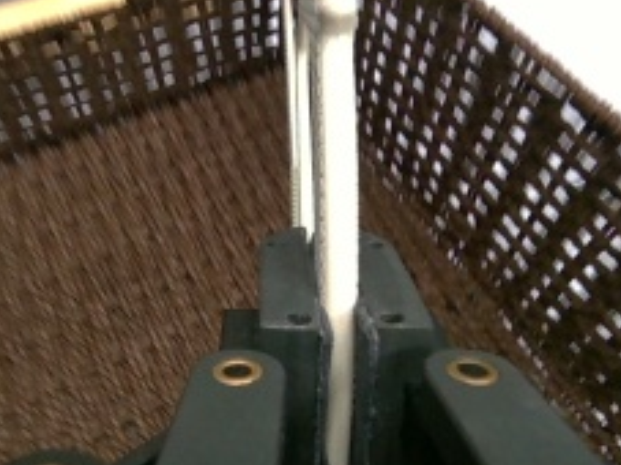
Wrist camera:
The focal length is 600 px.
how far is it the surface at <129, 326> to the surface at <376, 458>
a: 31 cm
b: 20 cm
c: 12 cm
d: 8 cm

b

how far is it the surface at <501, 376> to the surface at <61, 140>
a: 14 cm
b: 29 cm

b

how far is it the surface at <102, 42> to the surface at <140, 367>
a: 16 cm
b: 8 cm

a

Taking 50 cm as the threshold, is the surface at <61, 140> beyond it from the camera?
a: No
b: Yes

a

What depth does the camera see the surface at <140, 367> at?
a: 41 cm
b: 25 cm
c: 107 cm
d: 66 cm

b

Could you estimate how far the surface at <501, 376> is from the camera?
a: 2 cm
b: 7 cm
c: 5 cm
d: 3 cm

b

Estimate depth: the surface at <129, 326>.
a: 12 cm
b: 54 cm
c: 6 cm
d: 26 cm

d

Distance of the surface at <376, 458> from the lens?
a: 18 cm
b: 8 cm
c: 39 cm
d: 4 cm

b

